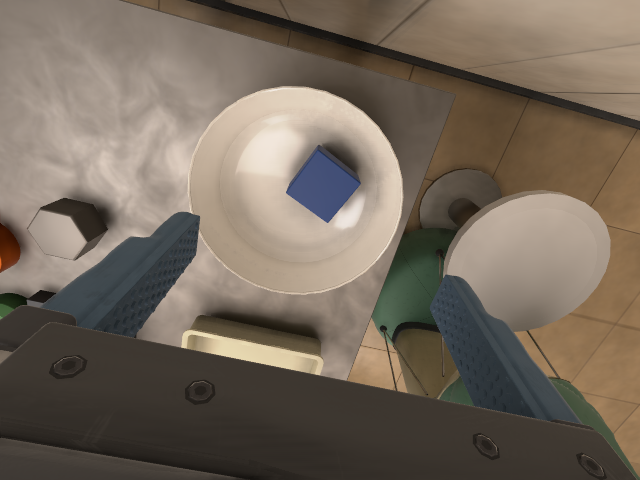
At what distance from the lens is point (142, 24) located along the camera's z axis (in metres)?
0.403

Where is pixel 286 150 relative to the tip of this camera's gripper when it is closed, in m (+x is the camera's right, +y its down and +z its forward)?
(-0.046, -0.132, 0.304)

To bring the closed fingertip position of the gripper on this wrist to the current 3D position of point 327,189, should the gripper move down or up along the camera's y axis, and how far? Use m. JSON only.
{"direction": "up", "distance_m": 0.076}

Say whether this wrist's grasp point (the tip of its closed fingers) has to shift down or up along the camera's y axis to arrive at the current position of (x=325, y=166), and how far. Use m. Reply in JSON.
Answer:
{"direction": "up", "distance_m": 0.103}

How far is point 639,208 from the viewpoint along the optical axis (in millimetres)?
1310

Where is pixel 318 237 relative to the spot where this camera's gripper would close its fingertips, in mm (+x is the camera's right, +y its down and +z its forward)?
(-3, -15, 356)

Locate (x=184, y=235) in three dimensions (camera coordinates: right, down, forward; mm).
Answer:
(-51, -2, 128)

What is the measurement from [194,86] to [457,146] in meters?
1.047

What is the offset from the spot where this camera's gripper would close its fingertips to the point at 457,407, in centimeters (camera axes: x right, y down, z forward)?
(2.6, 2.2, -8.7)

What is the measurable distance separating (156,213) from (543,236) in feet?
2.836

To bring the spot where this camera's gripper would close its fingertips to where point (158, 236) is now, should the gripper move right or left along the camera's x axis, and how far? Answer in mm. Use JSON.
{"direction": "left", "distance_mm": 58}

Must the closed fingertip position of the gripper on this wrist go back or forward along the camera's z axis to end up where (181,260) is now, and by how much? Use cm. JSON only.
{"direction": "back", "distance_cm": 2.3}

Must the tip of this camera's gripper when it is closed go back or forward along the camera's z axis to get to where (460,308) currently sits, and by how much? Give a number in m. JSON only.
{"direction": "back", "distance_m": 0.018}

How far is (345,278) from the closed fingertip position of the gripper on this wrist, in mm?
321

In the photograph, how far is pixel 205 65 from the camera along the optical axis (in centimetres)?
41.9

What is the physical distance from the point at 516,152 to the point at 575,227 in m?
0.512

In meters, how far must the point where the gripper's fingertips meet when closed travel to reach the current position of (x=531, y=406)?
0.090

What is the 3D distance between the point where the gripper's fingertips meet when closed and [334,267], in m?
0.336

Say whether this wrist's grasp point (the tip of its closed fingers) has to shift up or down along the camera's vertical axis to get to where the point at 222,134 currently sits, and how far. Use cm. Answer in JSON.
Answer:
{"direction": "up", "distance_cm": 13.9}

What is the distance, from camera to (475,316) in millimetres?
125
